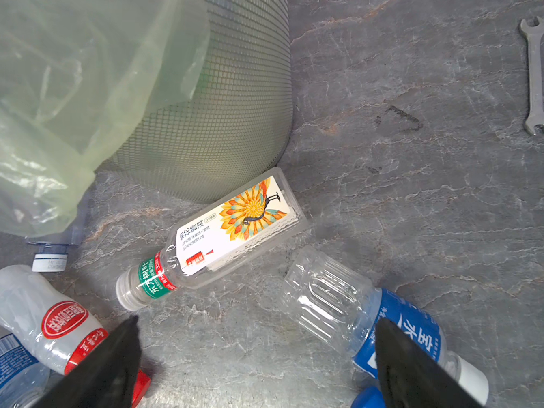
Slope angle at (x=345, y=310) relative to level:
2 degrees
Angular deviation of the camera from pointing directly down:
15 degrees
